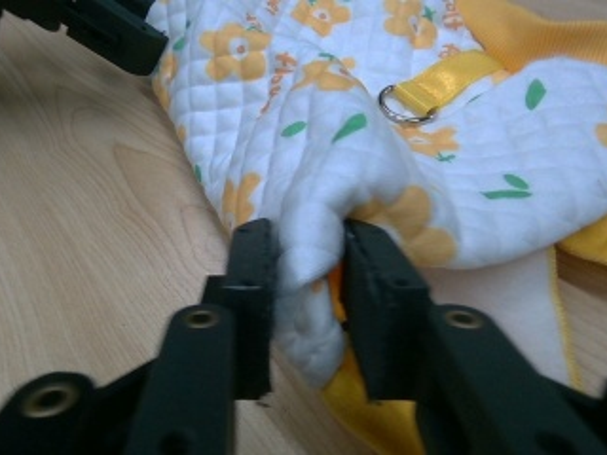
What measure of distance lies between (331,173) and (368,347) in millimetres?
37

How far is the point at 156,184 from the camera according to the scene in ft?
0.580

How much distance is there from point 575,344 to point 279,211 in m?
0.103

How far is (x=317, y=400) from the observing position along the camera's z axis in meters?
0.123

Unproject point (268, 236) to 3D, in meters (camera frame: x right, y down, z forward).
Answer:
(-0.008, 0.002, 0.092)

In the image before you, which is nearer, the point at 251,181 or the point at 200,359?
the point at 200,359

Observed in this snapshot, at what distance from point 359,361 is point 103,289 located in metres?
0.105

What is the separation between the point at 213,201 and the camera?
15.9 cm

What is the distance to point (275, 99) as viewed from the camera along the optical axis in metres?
0.153

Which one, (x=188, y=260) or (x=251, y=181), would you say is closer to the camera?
(x=251, y=181)

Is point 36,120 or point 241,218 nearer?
point 241,218

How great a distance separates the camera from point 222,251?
155 mm

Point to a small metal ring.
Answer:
[403,105]

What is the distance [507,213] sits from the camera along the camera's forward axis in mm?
116

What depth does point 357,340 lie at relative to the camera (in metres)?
0.084

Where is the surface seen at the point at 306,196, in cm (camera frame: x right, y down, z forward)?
(0.0, -0.7, 8.9)

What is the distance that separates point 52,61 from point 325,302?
0.252 m

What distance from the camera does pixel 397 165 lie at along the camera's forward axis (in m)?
0.094
